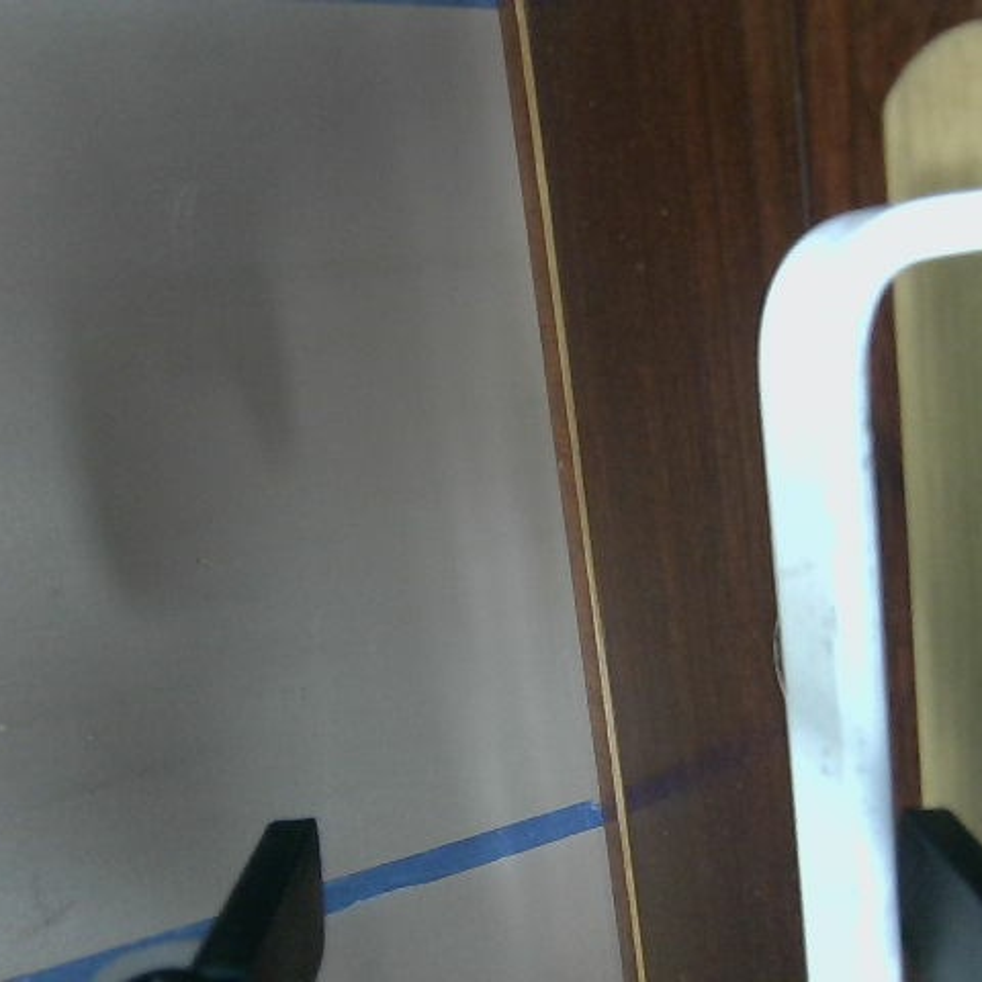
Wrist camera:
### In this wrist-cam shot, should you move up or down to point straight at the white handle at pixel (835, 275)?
Shift up.

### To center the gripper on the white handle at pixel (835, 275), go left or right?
My answer: right.

